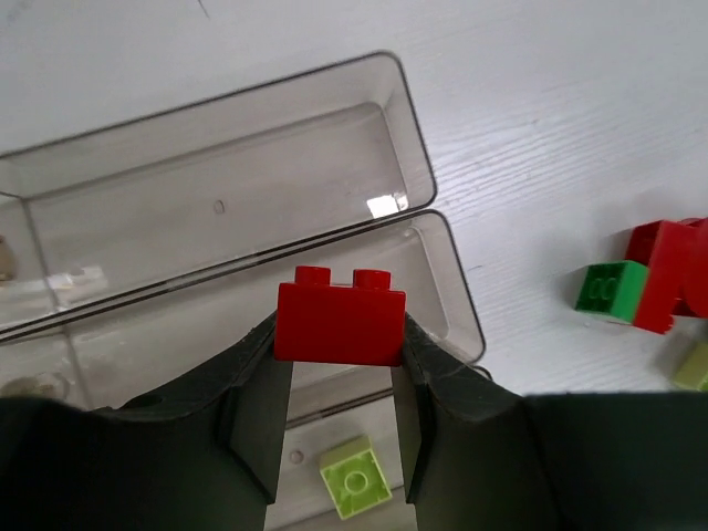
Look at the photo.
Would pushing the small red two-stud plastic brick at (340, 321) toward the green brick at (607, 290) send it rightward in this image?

Yes

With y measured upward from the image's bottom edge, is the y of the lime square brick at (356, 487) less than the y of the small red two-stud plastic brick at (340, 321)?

Yes

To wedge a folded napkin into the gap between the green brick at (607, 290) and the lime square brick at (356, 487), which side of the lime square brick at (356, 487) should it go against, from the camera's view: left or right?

Right

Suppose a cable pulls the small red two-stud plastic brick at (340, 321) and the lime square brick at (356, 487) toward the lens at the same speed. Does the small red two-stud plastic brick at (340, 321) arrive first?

Yes

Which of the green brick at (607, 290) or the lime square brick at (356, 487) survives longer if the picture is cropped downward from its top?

The lime square brick

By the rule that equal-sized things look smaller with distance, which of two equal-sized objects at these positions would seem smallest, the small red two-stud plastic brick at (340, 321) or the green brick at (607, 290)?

The green brick

